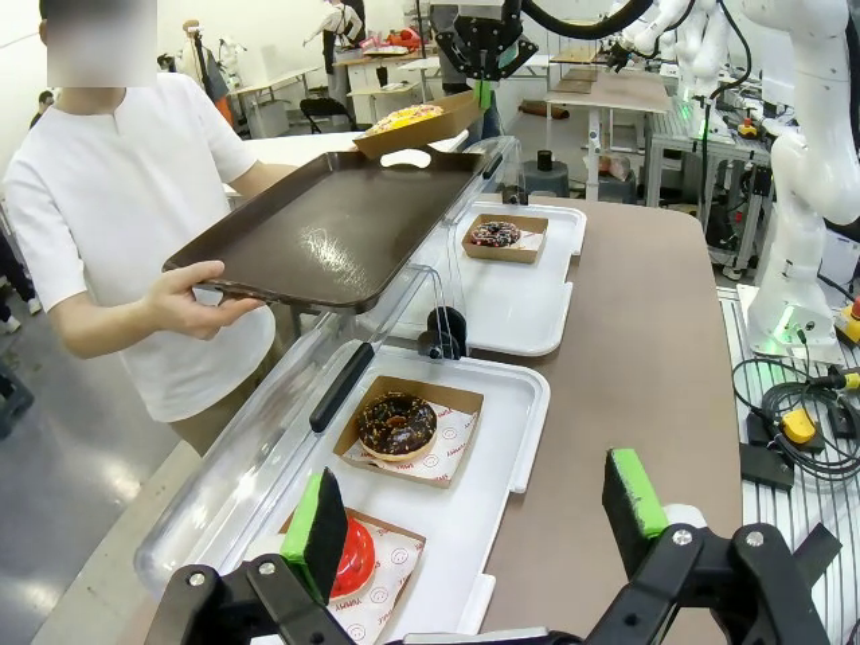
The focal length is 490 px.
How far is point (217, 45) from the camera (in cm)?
345.7
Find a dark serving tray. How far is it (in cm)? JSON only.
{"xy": [312, 235], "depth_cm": 54.9}
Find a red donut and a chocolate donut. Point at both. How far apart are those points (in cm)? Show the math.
Red donut: at (356, 565), depth ≈ 41.8 cm
Chocolate donut: at (398, 422), depth ≈ 55.5 cm
Gap across the image ≈ 11.8 cm
Depth gap = 55.5 − 41.8 = 13.7 cm
Straight-line distance = √(gap across the image² + depth gap²) = √(11.8² + 13.7²) = 18.1 cm
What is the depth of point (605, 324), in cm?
70.4
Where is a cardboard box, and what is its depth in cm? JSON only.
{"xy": [461, 108], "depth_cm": 54.8}
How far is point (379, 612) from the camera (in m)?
0.401
